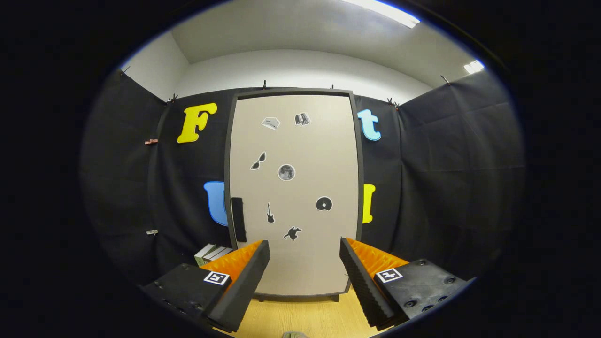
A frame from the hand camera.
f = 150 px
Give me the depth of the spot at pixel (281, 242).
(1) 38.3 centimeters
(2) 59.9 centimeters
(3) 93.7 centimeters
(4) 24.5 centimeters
1
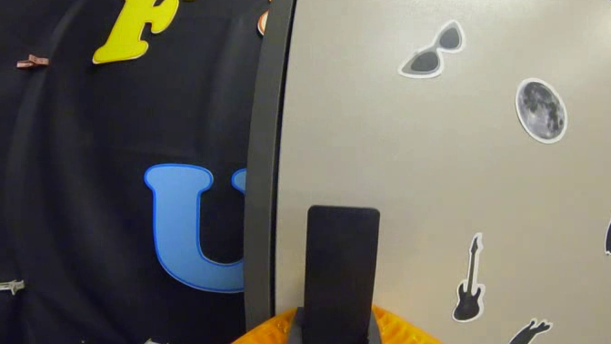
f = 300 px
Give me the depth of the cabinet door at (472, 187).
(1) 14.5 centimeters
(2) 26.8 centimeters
1
